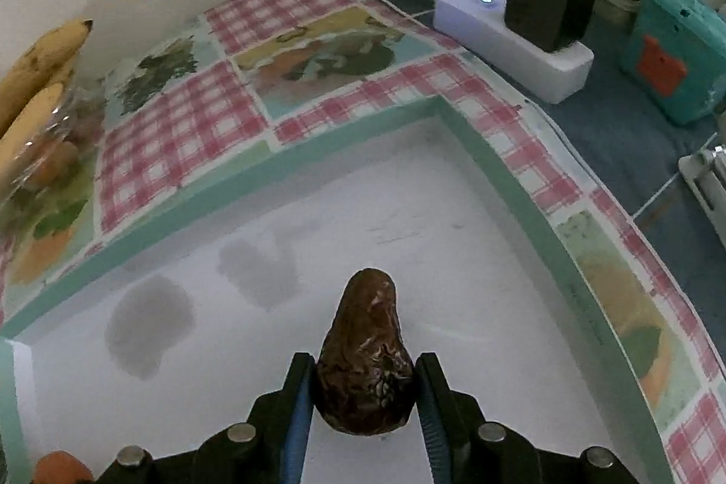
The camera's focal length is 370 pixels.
- I need the width of the dark brown avocado near (x=364, y=365).
- From the image, the width of the dark brown avocado near (x=364, y=365) is estimated at 1.1 inches.
- How far is the dark brown avocado near (x=364, y=365) from where the picture was taken?
- Measured from the camera, the dark brown avocado near (x=364, y=365) is 4.2 inches away.
- what depth is the white power strip near (x=516, y=55) at
- The scene depth at the white power strip near (x=516, y=55) is 7.4 inches.
- In the real world, how long is the dark brown avocado near (x=364, y=365)?
- The true length of the dark brown avocado near (x=364, y=365), not its pixel size, is 1.9 inches.
- Please determine how far apart the dark brown avocado near (x=364, y=365) and the white power strip near (x=516, y=55) are.
- Between the dark brown avocado near (x=364, y=365) and the white power strip near (x=516, y=55), the distance is 8.1 inches.
